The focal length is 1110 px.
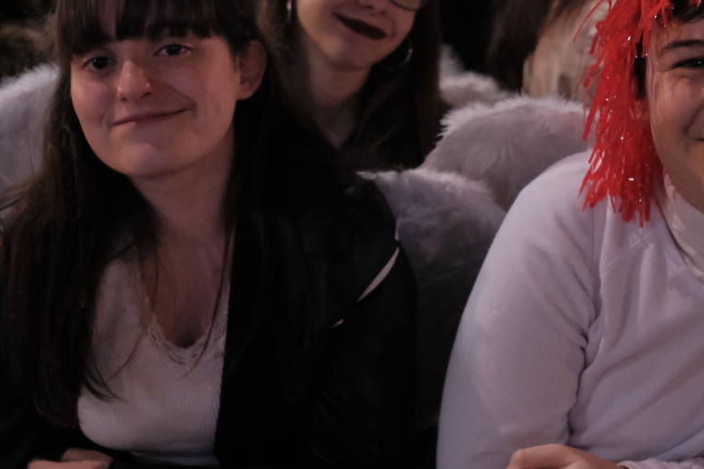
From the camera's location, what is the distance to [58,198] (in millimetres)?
1801

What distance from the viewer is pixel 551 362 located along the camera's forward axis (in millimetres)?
1573

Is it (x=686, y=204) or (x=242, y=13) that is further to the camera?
(x=242, y=13)

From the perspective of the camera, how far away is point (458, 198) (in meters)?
1.88

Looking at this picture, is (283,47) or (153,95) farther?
(283,47)

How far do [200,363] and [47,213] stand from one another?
34 cm

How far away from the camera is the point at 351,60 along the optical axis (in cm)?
239

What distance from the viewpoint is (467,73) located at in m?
2.79

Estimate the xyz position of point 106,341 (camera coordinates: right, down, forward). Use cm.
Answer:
(-38, 17, 180)

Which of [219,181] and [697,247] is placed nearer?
[697,247]

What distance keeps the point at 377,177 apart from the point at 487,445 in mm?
546

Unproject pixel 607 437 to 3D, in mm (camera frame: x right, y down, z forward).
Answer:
(372, 297, 1612)

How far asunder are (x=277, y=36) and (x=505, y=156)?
77 centimetres

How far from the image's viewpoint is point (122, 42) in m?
1.73

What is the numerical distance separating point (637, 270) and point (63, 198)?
0.90 m

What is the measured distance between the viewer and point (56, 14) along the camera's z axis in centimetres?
180

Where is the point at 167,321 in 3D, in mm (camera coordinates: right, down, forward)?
(-293, 137, 1817)

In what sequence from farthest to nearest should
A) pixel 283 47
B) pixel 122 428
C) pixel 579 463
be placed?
pixel 283 47 → pixel 122 428 → pixel 579 463

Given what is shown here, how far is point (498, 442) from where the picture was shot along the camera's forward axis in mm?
1583

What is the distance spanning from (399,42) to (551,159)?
2.04 ft

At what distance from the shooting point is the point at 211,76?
1.75 meters

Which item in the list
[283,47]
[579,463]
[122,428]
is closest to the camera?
[579,463]

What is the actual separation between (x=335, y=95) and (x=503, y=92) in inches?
16.0
